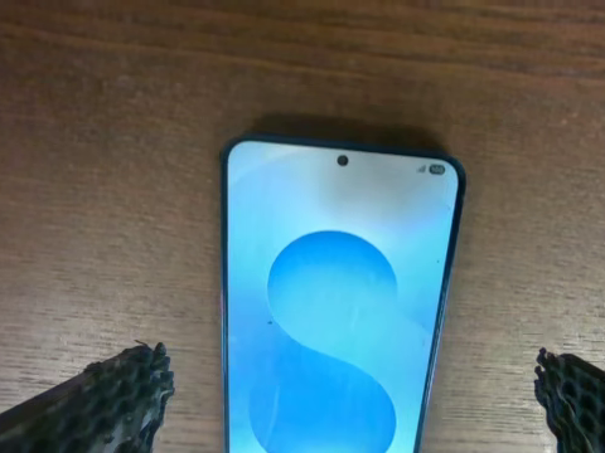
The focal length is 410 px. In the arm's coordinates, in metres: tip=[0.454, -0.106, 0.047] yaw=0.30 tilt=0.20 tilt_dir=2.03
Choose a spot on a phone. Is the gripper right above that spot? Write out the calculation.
Phone: at (340, 212)
Where the gripper would land: (363, 293)
Error right in the image ≈ -0.008 m
Error up in the image ≈ 0.028 m
Image right, in the arm's axes = (cos(yaw), sin(yaw)) = (cos(0.30), sin(0.30)) = (0.955, 0.296)
Image up, in the arm's axes = (-sin(yaw), cos(yaw)) = (-0.296, 0.955)
Move = error right × image right + error up × image up = -0.008 × (0.955, 0.296) + 0.028 × (-0.296, 0.955) = (-0.016, 0.024) m
Target = tip + move = (0.454, -0.106) + (-0.016, 0.024) = (0.438, -0.082) m
Length of the move = √((-0.016)² + 0.024²) = 0.029 m
Lined up (within 0.02 m)? 0.029 ≥ 0.02, so no
